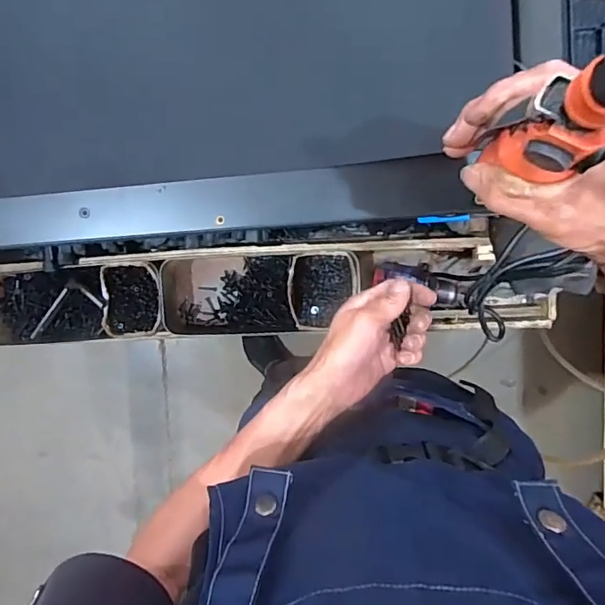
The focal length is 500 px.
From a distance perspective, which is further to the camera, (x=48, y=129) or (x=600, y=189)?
(x=48, y=129)

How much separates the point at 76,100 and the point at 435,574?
575 millimetres

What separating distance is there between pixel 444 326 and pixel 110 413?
3.637ft

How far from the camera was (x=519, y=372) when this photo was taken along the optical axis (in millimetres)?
1433

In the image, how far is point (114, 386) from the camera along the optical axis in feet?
4.87

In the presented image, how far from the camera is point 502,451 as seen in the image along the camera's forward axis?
49.3 cm

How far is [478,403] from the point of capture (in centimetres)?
63.1

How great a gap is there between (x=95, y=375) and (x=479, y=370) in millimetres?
1131

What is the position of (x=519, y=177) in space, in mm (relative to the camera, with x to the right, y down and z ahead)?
(121, -72, 295)

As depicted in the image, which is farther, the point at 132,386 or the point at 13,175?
the point at 132,386

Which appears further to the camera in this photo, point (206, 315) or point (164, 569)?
point (206, 315)

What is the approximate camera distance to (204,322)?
86.3 centimetres

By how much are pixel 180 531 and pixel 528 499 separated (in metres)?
0.28

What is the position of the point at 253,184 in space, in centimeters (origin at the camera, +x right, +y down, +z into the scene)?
(-5.6, -12.8, 53.4)

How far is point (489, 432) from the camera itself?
505 millimetres

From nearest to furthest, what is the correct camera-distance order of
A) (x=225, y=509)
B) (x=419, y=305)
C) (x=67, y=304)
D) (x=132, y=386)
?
(x=225, y=509) → (x=419, y=305) → (x=67, y=304) → (x=132, y=386)

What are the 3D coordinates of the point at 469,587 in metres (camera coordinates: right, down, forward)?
(0.080, 0.140, 0.262)

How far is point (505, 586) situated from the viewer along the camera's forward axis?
0.866 feet

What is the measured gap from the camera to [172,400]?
1471 millimetres

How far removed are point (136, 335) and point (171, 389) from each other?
70.0 centimetres

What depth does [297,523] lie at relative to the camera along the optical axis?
345 mm

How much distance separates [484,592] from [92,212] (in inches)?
19.12

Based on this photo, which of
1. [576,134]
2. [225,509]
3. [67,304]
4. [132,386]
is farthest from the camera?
[132,386]
